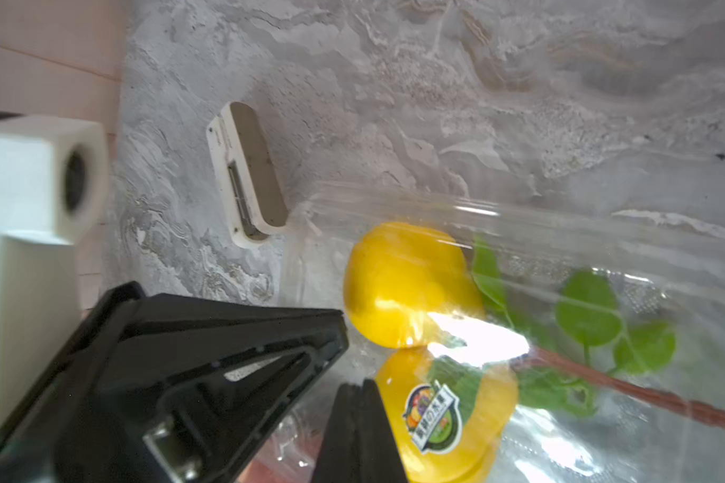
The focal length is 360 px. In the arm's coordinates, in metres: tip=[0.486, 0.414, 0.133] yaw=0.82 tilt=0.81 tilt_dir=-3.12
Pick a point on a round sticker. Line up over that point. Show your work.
Round sticker: pixel (432, 418)
Going straight down, the gripper lands at: (446, 348)
Offset right in the image ≈ -0.001 m
Offset up in the image ≈ -0.020 m
Image right, in the arm's axes = (cos(yaw), sin(yaw)) = (cos(0.82), sin(0.82)) = (0.682, 0.731)
Image up, in the arm's axes = (-sin(yaw), cos(yaw)) = (-0.731, 0.682)
Move = offset right × image right + offset up × image up = -0.001 × (0.682, 0.731) + (-0.020) × (-0.731, 0.682) = (0.014, -0.014) m
Goal = tip + move = (0.486, 0.414) + (0.014, -0.014) = (0.500, 0.400) m
Length of the move = √(0.014² + (-0.014)²) = 0.01980 m
Lined up to begin with (within 0.02 m)? 0.01980 < 0.02, so yes
